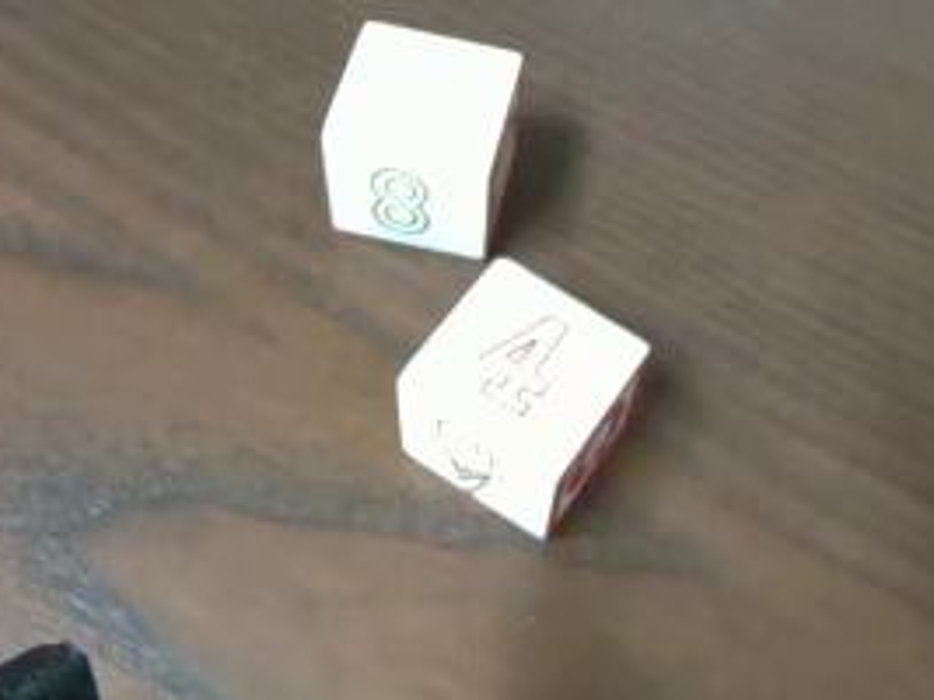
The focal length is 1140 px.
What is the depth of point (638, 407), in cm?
21.1
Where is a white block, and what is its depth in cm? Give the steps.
Position in the image: (418, 141)
Opposite edges: (395, 238), (439, 37)
Apparent size = √((439 - 395)² + (238 - 37)²) = 206 px
Real size ≈ 3.8 cm
Distance = focal length × real size / apparent size = 1140 × 3.8 / 206 = 21.0 cm
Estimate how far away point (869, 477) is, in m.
0.211
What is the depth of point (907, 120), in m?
0.257
